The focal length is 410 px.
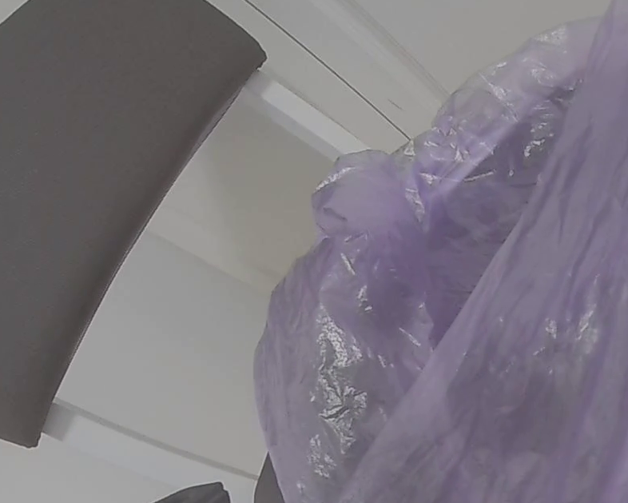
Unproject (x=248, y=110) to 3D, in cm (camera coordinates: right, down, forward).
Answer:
(-6.9, -14.0, 41.4)

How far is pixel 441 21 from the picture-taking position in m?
0.402

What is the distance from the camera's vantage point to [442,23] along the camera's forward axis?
402mm

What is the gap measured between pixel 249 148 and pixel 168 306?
17.41 inches

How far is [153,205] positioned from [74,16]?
6.86 inches

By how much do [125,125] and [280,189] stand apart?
11.53 inches

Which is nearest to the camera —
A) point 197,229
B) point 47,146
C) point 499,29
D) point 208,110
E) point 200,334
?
point 47,146

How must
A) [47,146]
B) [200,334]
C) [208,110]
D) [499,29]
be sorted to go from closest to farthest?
[47,146] < [208,110] < [499,29] < [200,334]

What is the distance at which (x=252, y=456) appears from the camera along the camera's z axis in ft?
2.601

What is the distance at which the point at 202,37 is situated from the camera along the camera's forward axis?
0.350 meters

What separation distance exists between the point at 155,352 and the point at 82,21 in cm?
62.3

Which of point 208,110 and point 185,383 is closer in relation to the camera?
point 208,110

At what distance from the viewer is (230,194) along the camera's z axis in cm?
60.7

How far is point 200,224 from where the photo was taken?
0.658m

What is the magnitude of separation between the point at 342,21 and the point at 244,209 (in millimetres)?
304

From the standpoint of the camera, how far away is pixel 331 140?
1.355 ft

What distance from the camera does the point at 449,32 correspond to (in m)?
0.408

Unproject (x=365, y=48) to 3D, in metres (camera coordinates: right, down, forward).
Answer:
(0.049, -0.226, 0.438)

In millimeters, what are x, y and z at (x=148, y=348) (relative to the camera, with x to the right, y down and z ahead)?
(-326, 180, 787)

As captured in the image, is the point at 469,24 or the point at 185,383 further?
the point at 185,383

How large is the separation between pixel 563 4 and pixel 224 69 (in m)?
0.353

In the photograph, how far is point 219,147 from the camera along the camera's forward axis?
55.2 centimetres

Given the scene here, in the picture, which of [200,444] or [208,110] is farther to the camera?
[200,444]
